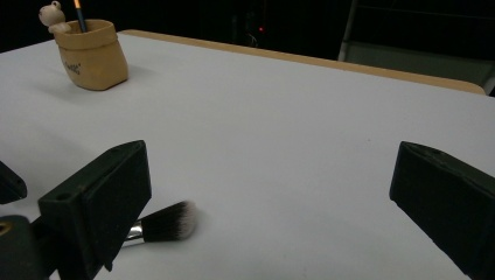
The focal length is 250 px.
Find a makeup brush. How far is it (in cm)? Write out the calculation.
Pixel: (167, 225)
Opposite edges: (154, 213), (165, 240)
Apparent size = √((165 - 154)² + (240 - 213)²) = 29 px
Physical size ≈ 1.9 cm
Depth = focal length · physical size / apparent size = 250 · 1.9 / 29 = 16.4 cm
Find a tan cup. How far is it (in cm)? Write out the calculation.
Pixel: (91, 55)
Opposite edges: (84, 33), (103, 89)
Apparent size = √((103 - 84)² + (89 - 33)²) = 59 px
Physical size ≈ 7.2 cm
Depth = focal length · physical size / apparent size = 250 · 7.2 / 59 = 30.5 cm
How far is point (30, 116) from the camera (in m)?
0.297
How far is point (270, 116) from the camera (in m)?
0.290
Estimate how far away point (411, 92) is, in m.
0.333
